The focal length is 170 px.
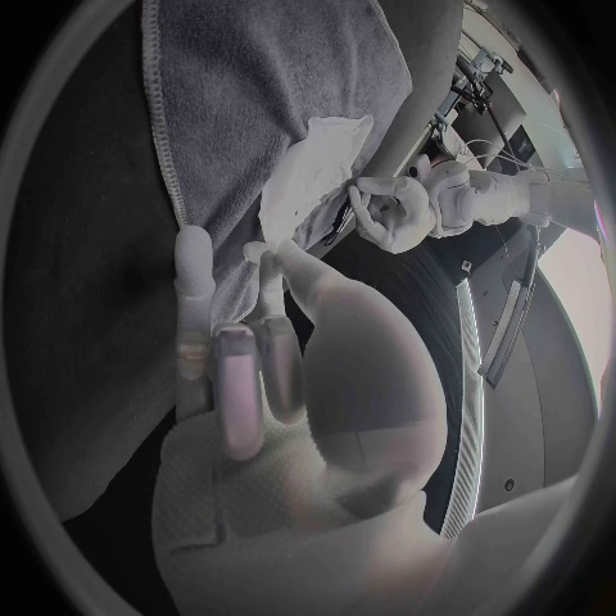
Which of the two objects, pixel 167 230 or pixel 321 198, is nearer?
pixel 167 230

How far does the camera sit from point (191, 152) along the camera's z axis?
0.197 ft

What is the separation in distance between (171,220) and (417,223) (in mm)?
308

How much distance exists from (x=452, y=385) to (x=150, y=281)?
1.71 metres

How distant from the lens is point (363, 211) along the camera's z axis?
0.26 m

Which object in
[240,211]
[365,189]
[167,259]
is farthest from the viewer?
[365,189]

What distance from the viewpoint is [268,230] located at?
0.17 m

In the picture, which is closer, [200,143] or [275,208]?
[200,143]

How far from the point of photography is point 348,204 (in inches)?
13.09

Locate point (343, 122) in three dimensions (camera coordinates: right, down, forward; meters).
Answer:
(0.039, -0.146, 0.130)

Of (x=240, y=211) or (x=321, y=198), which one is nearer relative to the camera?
(x=240, y=211)

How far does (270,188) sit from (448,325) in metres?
1.99

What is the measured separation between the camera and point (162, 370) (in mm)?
161

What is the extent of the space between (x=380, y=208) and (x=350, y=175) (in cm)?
8.4

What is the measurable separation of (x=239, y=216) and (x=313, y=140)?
0.278ft

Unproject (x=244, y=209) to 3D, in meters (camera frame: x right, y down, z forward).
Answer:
(-0.044, -0.058, 0.116)

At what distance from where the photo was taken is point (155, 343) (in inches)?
4.99

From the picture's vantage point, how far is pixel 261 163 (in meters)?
0.10

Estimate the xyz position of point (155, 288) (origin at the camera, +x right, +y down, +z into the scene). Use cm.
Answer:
(-10.6, -1.1, 9.6)

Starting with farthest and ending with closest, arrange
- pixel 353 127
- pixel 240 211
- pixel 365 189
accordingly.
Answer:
1. pixel 365 189
2. pixel 353 127
3. pixel 240 211

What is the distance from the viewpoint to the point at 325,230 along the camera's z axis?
350mm

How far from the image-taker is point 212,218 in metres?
0.10

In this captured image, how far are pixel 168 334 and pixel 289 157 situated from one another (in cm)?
17.0
